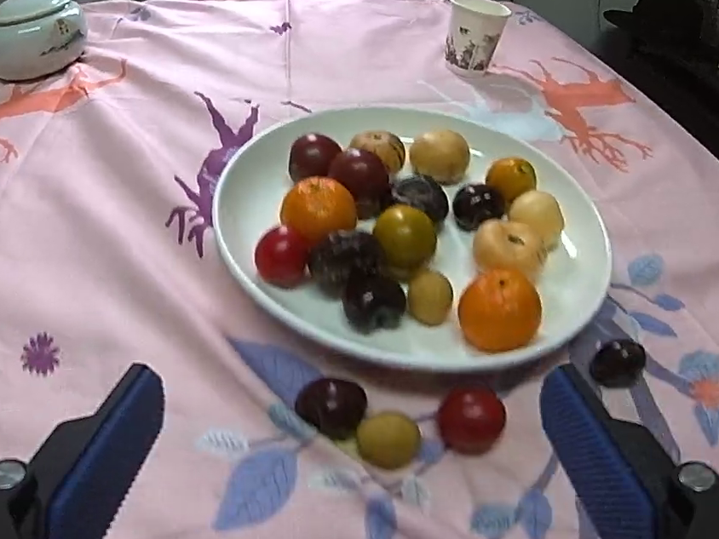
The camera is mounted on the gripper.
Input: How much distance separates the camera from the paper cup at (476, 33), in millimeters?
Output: 540 millimeters.
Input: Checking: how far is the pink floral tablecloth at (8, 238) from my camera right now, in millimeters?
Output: 313 millimeters.
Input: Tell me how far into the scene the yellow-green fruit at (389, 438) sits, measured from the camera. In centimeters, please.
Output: 21.6 centimeters.
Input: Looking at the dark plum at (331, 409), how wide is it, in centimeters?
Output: 3.1 centimeters.
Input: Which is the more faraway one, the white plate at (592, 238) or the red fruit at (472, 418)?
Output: The white plate.
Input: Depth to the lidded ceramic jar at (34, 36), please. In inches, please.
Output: 19.2 inches.
